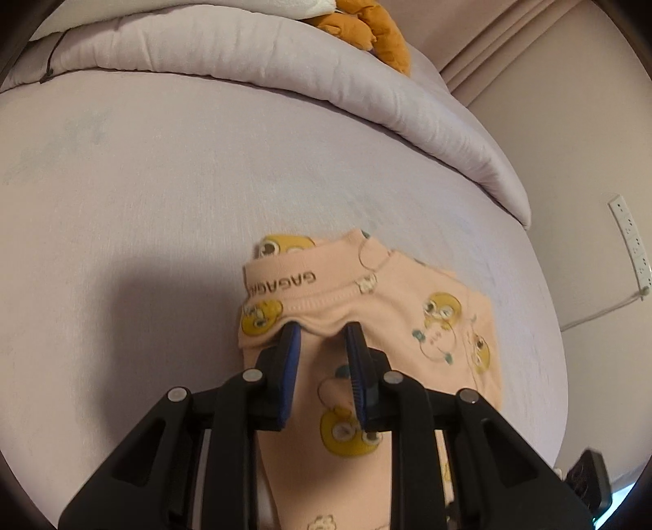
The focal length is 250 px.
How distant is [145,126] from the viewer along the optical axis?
129mm

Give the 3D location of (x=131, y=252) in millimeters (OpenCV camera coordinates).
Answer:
(-100, -8, 100)

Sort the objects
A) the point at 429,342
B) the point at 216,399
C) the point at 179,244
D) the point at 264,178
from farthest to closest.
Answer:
the point at 264,178, the point at 429,342, the point at 179,244, the point at 216,399

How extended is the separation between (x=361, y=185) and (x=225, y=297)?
155 millimetres

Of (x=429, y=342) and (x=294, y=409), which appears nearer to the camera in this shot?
(x=294, y=409)

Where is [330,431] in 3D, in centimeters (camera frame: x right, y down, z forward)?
(0.2, 7.1, 9.2)

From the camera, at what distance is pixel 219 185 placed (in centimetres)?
14.3

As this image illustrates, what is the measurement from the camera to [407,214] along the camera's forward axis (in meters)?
0.232

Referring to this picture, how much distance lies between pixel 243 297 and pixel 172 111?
0.546 feet

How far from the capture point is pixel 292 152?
0.189 m

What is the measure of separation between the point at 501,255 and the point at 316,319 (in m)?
0.376

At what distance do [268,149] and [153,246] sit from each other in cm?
11.7

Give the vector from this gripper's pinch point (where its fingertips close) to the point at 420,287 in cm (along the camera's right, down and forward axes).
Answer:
(5.6, -2.3, 1.3)

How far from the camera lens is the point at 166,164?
0.422 ft

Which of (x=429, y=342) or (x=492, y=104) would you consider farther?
(x=492, y=104)

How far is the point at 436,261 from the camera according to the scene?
0.224 metres

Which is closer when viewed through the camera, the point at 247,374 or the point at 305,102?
the point at 247,374

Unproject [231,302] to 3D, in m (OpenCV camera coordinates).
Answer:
(-0.048, 0.017, 0.119)

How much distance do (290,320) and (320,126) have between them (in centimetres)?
20.4

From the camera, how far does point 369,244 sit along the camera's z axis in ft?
0.435

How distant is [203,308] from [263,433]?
6.5 centimetres

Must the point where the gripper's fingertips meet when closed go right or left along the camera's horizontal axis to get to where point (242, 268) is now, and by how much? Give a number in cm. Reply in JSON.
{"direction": "left", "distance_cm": 4.5}

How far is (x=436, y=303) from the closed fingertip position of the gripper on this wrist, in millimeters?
73

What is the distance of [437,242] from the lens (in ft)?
0.783

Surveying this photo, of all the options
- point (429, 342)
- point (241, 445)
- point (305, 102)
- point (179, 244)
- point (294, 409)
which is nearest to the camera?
point (241, 445)

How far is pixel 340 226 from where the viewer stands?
17.9 centimetres

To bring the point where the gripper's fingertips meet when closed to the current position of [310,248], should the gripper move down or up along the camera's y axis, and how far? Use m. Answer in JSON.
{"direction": "up", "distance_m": 0.044}
